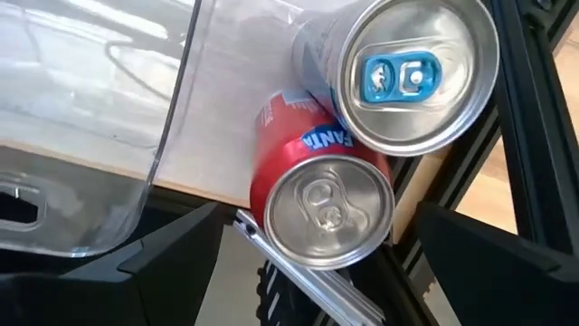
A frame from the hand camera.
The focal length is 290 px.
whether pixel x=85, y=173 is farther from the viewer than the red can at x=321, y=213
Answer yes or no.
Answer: yes
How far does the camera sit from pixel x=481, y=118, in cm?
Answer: 24.3 centimeters from the camera.
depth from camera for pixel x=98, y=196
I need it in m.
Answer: About 0.236 meters from the camera.
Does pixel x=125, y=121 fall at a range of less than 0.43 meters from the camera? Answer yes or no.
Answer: yes
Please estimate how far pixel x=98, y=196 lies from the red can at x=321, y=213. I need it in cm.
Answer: It's about 20.5 centimeters.
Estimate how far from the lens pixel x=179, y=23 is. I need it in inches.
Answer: I'd say 7.7 inches.
